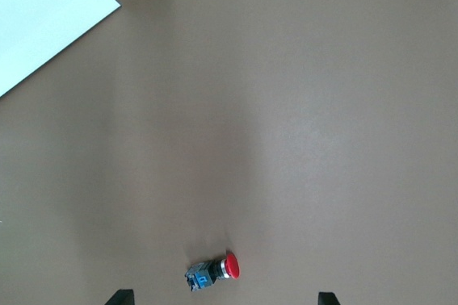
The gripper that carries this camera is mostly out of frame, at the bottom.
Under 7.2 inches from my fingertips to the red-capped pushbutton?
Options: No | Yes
No

